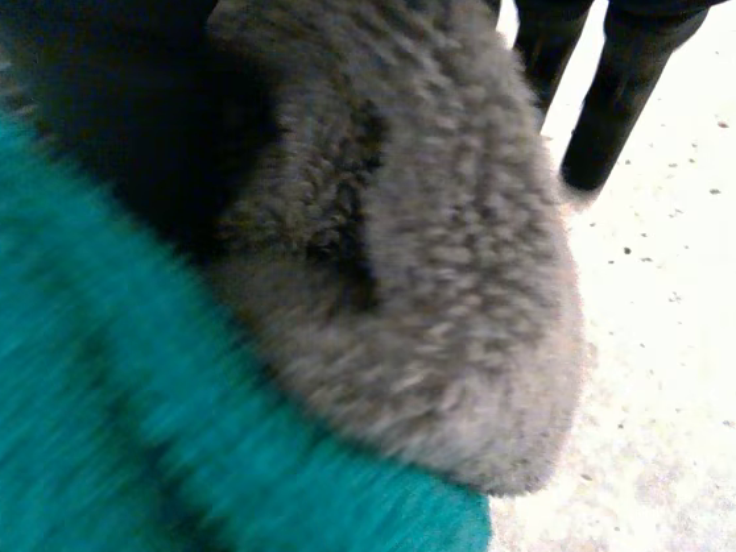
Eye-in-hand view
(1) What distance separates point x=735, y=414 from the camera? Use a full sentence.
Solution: The z-distance from the camera to point x=735, y=414 is 18.2 inches.
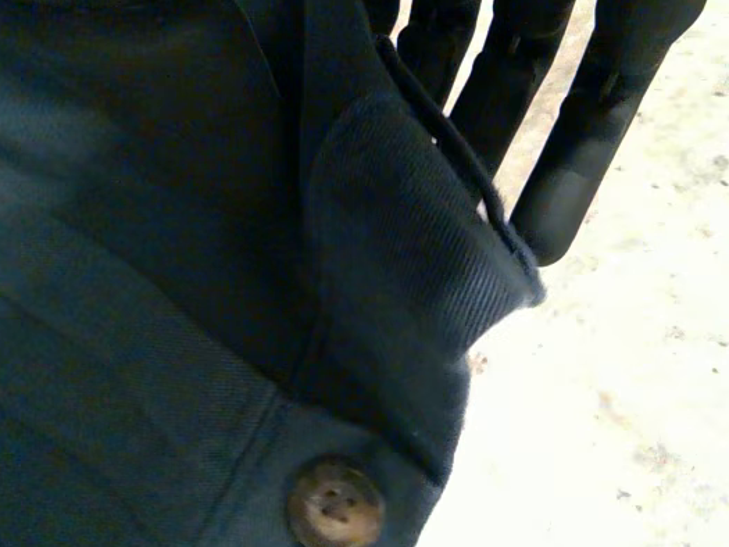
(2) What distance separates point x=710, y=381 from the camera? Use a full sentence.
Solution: The z-distance from the camera to point x=710, y=381 is 21.6 inches.
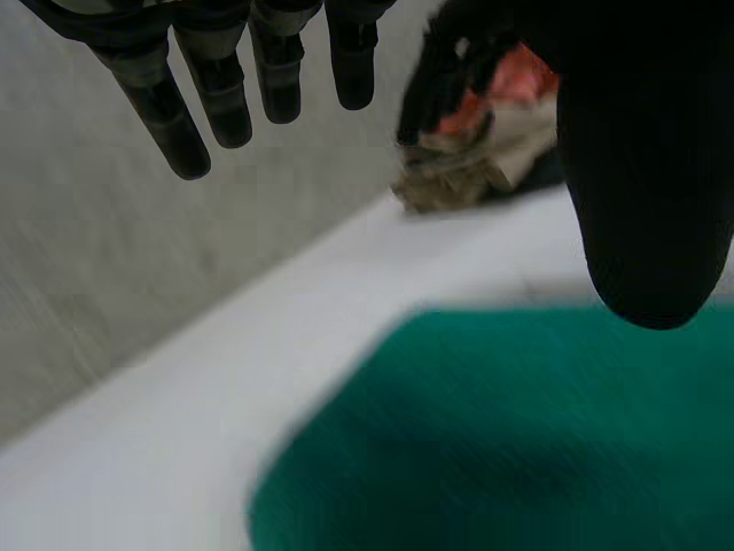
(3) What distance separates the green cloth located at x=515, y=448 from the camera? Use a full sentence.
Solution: The z-distance from the camera to the green cloth located at x=515, y=448 is 8.1 inches.
